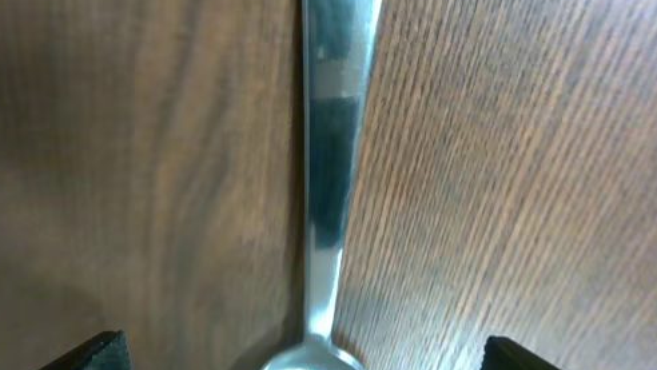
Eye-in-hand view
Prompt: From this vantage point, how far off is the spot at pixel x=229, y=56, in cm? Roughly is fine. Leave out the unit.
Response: 9

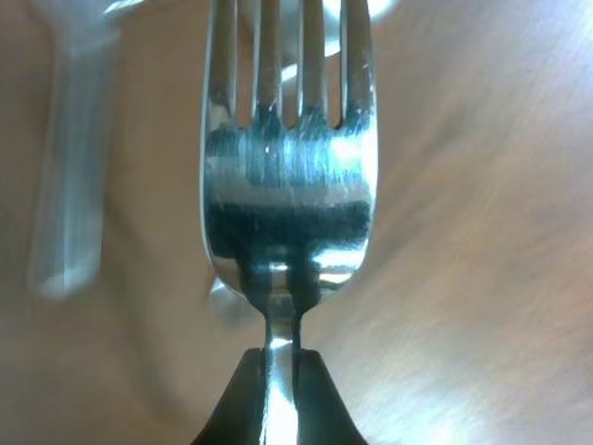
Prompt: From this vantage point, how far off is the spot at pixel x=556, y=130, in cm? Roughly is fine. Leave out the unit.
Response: 15

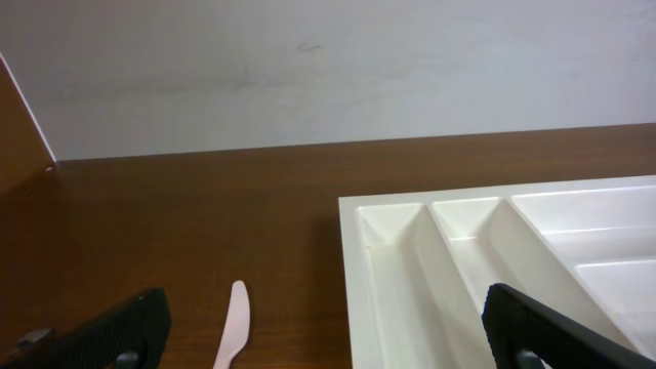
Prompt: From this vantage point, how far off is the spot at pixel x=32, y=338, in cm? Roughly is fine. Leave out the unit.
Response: 29

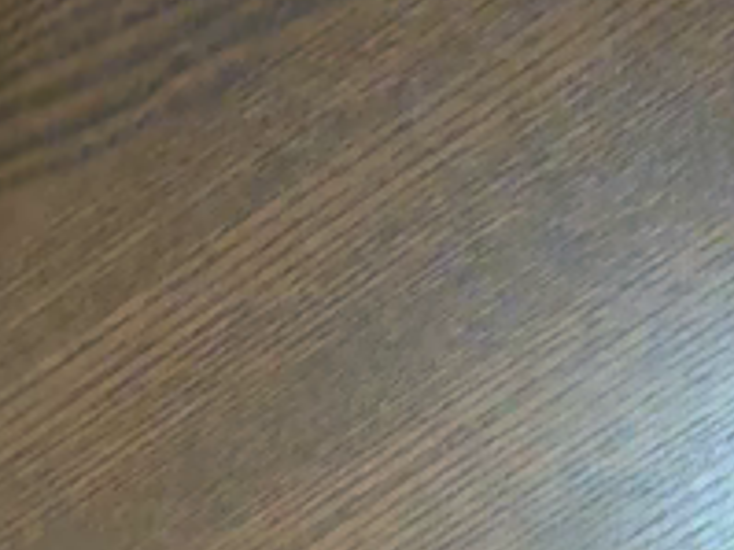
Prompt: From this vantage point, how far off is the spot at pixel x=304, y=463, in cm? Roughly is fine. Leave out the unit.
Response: 22

